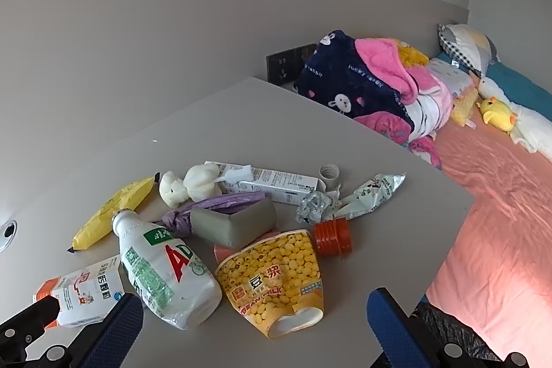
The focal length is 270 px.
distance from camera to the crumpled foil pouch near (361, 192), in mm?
303 mm.
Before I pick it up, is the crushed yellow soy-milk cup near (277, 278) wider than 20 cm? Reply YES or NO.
NO.
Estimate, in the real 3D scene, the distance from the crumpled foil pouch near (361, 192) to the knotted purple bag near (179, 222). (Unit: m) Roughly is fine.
0.21 m.
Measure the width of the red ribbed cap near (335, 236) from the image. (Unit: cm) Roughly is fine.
4 cm.
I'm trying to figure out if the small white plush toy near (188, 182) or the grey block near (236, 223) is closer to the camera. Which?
The grey block.
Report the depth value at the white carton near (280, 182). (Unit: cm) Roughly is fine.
30 cm.
